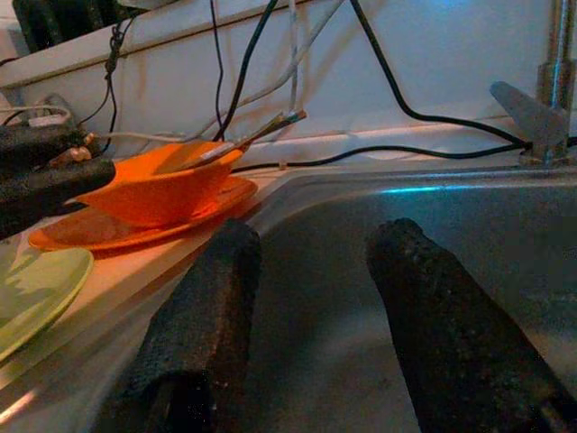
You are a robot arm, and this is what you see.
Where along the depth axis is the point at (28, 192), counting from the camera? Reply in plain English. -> Approximately 14.5 centimetres.
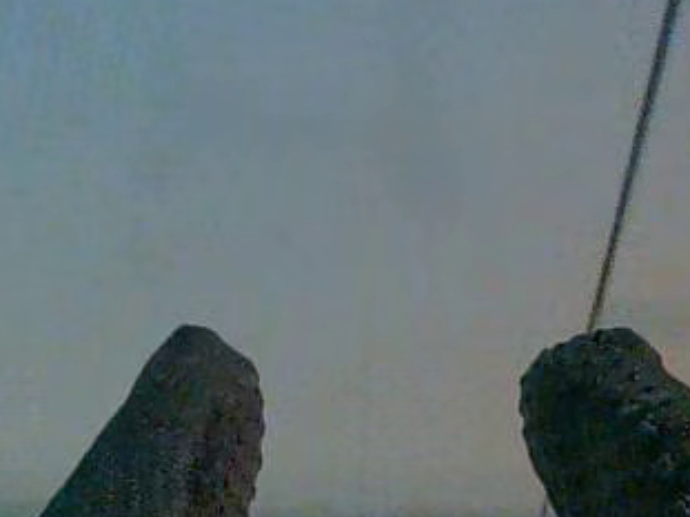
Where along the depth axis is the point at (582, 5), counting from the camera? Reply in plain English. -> Approximately 39.0 centimetres.
